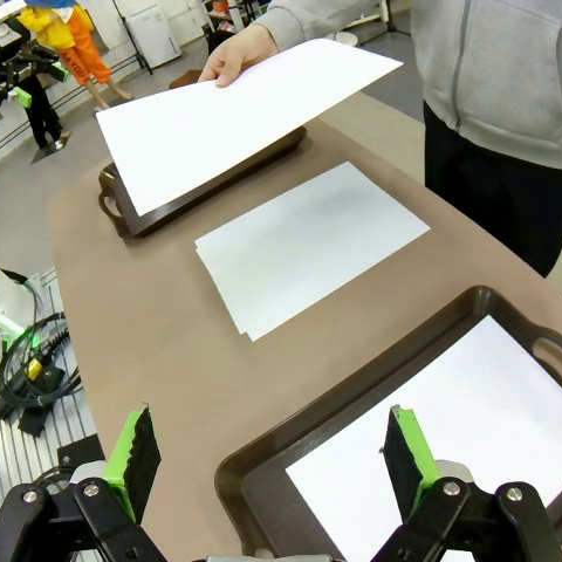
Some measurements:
Question: Which side of centre would the paper at (494, 415) appear on in a copy of this photo wrongly mirrored left-to-right once, left or right?
Answer: left

Question: In a top-bottom mirrored copy of this photo, which side shows the paper at (494, 415), left or right?
Answer: right

